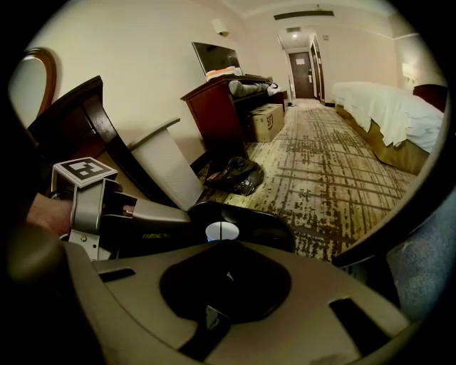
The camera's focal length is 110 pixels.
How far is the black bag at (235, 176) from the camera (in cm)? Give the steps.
Real span ≈ 23.0 cm
Edges: (231, 192), (241, 157)
Apparent span = √((241 − 231)² + (192 − 157)²) = 36 px
Distance = focal length × real span / apparent span = 110 × 23.0 / 36 = 70.3 cm
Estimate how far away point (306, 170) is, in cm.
65.9
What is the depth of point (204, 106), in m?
0.72
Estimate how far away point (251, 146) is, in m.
1.13
